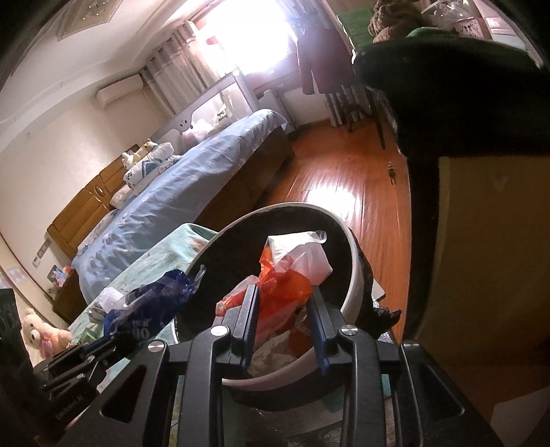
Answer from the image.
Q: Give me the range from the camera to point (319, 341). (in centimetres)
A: approx. 7.6 cm
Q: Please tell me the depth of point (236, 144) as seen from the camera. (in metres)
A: approx. 1.162 m
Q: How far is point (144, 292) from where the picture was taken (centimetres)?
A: approx. 14.7 cm
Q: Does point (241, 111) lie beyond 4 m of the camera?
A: no
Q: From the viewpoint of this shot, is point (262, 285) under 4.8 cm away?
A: no
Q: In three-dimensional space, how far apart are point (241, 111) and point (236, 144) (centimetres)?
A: approx. 79.6 cm
